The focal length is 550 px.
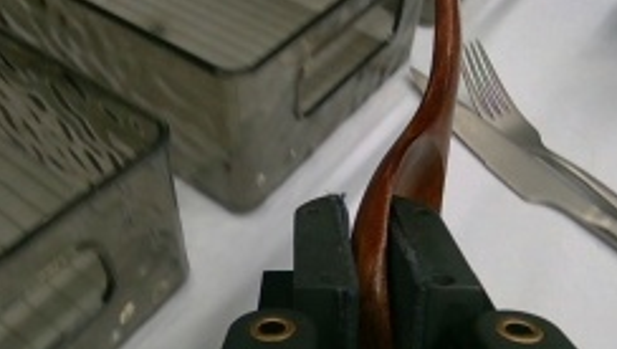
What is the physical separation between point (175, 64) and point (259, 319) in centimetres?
13.9

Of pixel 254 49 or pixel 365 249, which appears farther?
pixel 254 49

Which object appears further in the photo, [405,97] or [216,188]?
[405,97]

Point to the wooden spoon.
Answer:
[405, 175]

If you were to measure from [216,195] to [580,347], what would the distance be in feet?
0.517

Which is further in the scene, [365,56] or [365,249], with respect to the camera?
[365,56]

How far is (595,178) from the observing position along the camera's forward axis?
0.848 feet

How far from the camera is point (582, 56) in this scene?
32.7 cm

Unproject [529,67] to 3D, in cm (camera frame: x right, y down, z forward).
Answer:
(12.8, -6.2, 31.9)

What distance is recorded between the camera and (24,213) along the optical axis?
0.761ft

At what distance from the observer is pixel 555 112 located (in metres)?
0.294

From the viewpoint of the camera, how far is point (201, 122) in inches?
8.16

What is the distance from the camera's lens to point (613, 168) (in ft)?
0.881

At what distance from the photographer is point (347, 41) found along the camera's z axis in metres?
0.243

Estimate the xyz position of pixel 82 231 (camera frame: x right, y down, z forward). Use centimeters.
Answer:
(-6.2, 1.6, 15.1)

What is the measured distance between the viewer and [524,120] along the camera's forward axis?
28.6cm

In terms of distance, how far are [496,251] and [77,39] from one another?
0.640ft

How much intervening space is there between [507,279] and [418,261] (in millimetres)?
159
